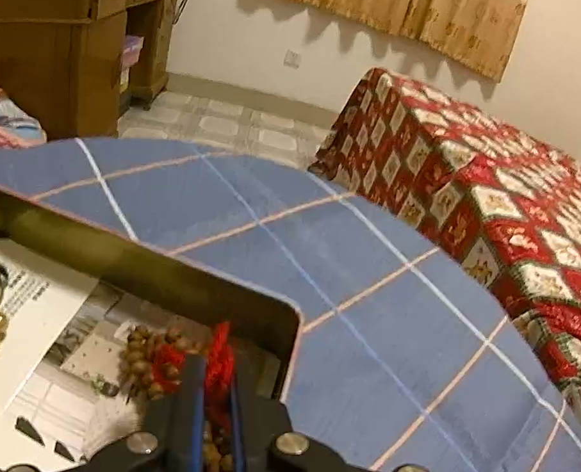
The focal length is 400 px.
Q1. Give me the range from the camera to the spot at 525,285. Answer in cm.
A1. 42.2

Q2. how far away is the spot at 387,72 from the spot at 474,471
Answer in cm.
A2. 125.2

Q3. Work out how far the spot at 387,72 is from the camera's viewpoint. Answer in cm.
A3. 121.4

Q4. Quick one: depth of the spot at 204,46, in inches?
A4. 78.0

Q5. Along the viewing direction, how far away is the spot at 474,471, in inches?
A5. 7.4

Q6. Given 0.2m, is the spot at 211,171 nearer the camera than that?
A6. Nope

